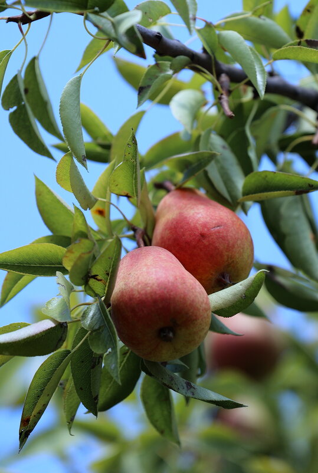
What depth would a depth sensor at the camera report for the sunlit leaf at pixel (159, 408), in cm?
=> 69.7cm
What's the camera depth reading for the green leaf at pixel (41, 392), in cm?
=> 59.2cm
Compare the depth of pixel (290, 303) and the elongated leaf at pixel (189, 387). Which is farther?
=> pixel (290, 303)
Using depth, how far is the elongated leaf at pixel (189, 387) from the ripe pear at pixel (158, 305), in cm?
=> 6.4cm
What's the spatial distance between the sunlit leaf at pixel (159, 408) and the green leaf at pixel (41, 392), in cm?
=> 13.5cm
Range to pixel (125, 284), in cm?
=> 57.8cm
Tell me the distance from the viewpoint to the ripe pear at pixel (158, 305). Report lengths in cm.
=> 56.0cm
